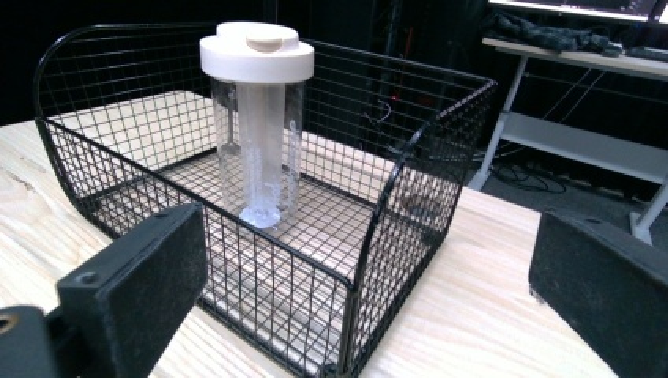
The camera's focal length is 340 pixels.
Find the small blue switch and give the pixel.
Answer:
This photo doesn't show any small blue switch.
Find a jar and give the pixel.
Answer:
(257, 118)
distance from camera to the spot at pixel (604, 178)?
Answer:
Maybe 194.4 cm.
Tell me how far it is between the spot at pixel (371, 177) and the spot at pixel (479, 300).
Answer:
Straight line: 20.8 cm.
